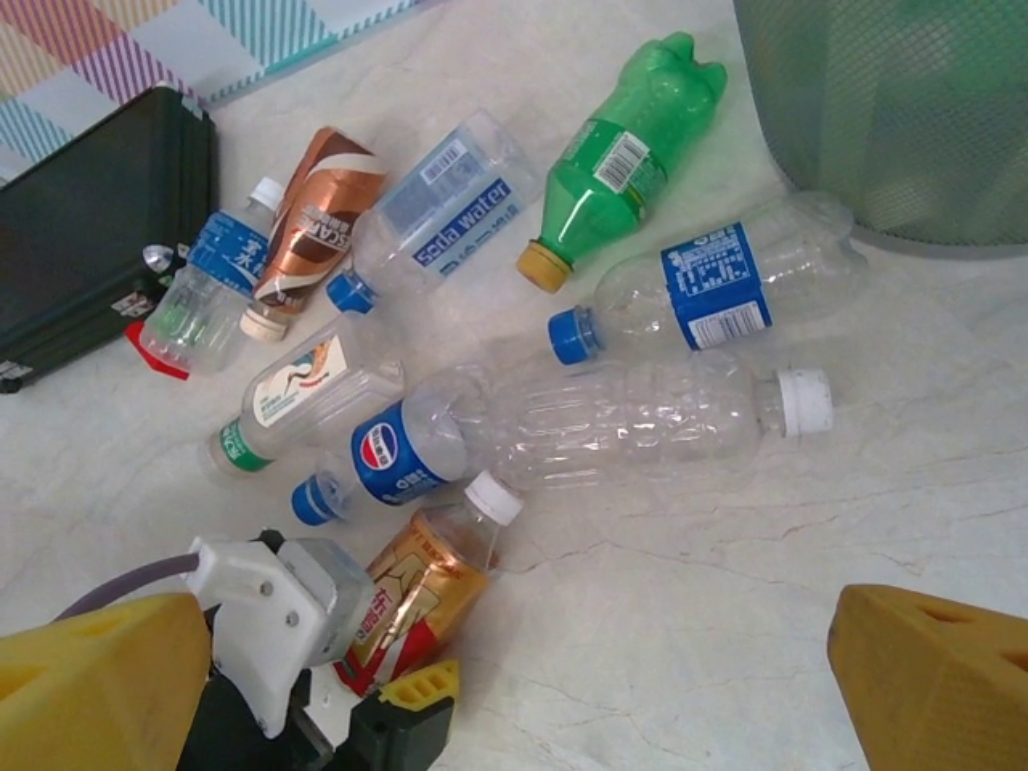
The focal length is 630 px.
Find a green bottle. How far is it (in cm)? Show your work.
Pixel: (619, 155)
Edge pixels: (535, 282), (693, 57)
Size in the image = sqrt((693 - 535)^2 + (282 - 57)^2) = 275 px
Physical size: about 15.5 cm
Depth = focal length * physical size / size in the image = 630 * 15.5 / 275 = 35.5 cm
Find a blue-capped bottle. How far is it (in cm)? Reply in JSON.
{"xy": [707, 289], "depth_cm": 30.3}
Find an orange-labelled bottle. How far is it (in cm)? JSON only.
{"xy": [421, 585], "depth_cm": 32.3}
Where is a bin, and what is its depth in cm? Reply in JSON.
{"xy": [900, 111], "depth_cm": 22.8}
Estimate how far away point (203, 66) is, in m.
0.632
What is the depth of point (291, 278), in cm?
46.3
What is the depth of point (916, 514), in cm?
28.9
